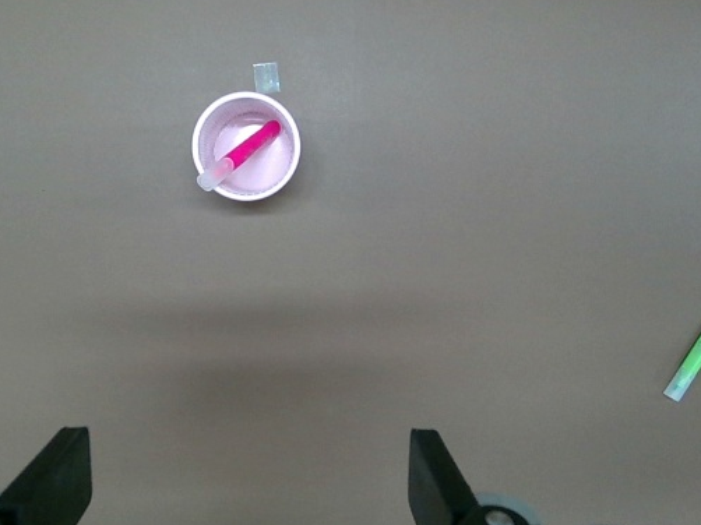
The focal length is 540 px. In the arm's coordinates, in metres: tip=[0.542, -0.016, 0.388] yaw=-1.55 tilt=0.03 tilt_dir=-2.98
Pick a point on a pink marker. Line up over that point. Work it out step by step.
Pink marker: at (212, 178)
Spot straight below the gripper: (274, 250)
Gap right in the picture ≈ -0.047 m
Gap up in the picture ≈ 0.077 m
Picture right, in the arm's axes = (cos(yaw), sin(yaw)) = (cos(-1.55), sin(-1.55)) = (0.021, -1.000)
Picture up, in the arm's axes = (-sin(yaw), cos(yaw)) = (1.000, 0.021)
Move = gap right * picture right + gap up * picture up = -0.047 * (0.021, -1.000) + 0.077 * (1.000, 0.021) = (0.076, 0.049) m
Target = tip + move = (0.542, -0.016) + (0.076, 0.049) = (0.618, 0.033) m
Distance to move = sqrt(0.076^2 + 0.049^2) = 0.090 m
Lined up already (within 0.02 m)? 0.090 >= 0.02, so no
